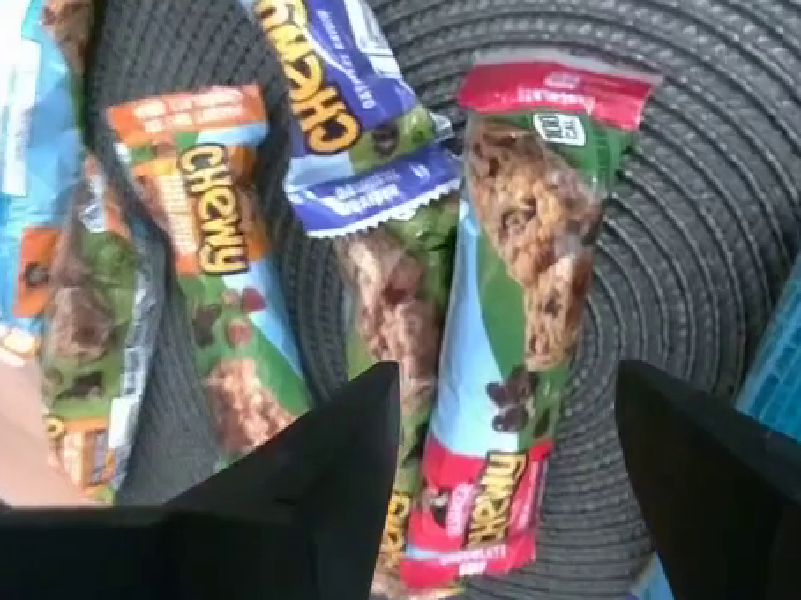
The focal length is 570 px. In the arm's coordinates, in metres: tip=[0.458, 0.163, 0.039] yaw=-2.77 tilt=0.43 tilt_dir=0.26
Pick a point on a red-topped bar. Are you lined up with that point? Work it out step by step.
Red-topped bar: at (510, 300)
Spot straight below the gripper: (522, 364)
Gap right in the picture ≈ -0.002 m
Gap up in the picture ≈ 0.014 m
Picture right, in the arm's axes = (cos(yaw), sin(yaw)) = (cos(-2.77), sin(-2.77)) = (-0.932, -0.363)
Picture up, in the arm's axes = (-sin(yaw), cos(yaw)) = (0.363, -0.932)
Move = gap right · picture right + gap up · picture up = -0.002 · (-0.932, -0.363) + 0.014 · (0.363, -0.932) = (0.007, -0.012) m
Target = tip + move = (0.458, 0.163) + (0.007, -0.012) = (0.465, 0.151) m
Length of the move = √(0.007² + (-0.012)²) = 0.014 m
Lined up (within 0.02 m)? 0.014 < 0.02, so yes
